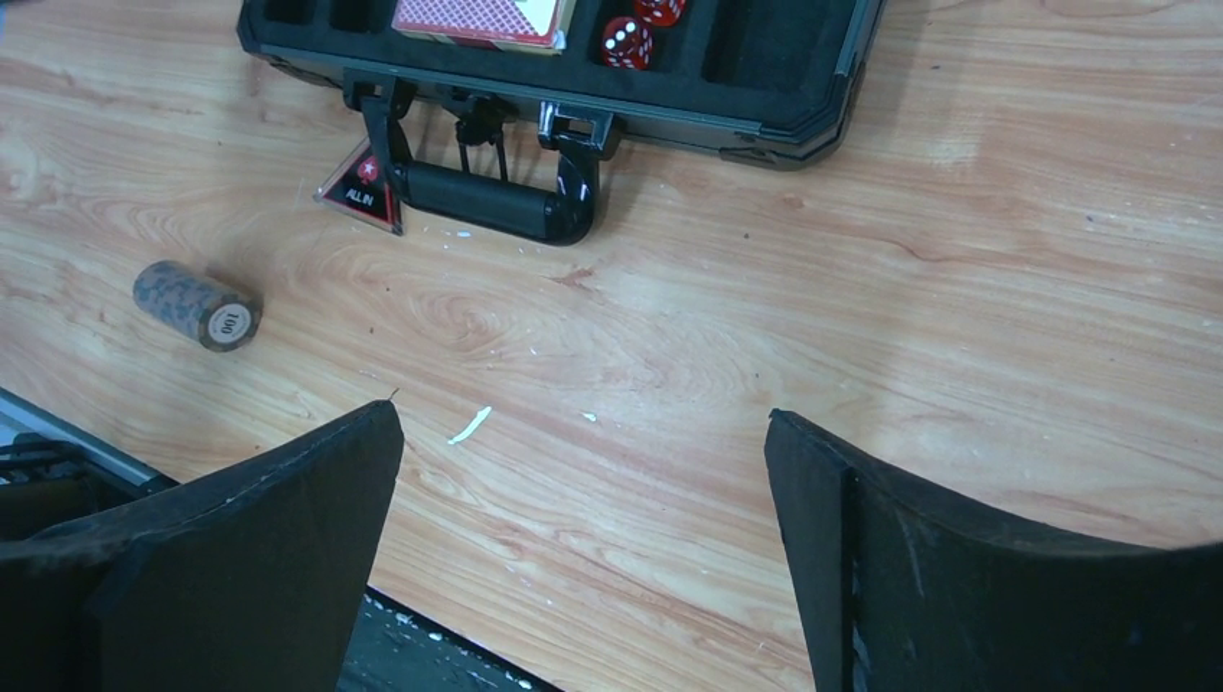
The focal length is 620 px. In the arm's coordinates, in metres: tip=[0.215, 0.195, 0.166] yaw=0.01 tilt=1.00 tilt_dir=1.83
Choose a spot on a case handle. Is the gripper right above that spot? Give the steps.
Case handle: at (528, 212)
Where the gripper would land: (713, 404)
Offset right in the image: about -0.084 m
Offset up in the image: about 0.094 m
Image right, in the arm's axes = (cos(yaw), sin(yaw)) = (cos(0.01), sin(0.01)) = (1.000, 0.010)
Image up, in the arm's axes = (-sin(yaw), cos(yaw)) = (-0.010, 1.000)
Move = offset right * image right + offset up * image up = -0.084 * (1.000, 0.010) + 0.094 * (-0.010, 1.000) = (-0.085, 0.093) m
New position = tip + move = (0.215, 0.195) + (-0.085, 0.093) = (0.130, 0.288) m
Length of the move = sqrt((-0.085)^2 + 0.093^2) = 0.126 m
Lined up (within 0.02 m)? 0.126 >= 0.02, so no
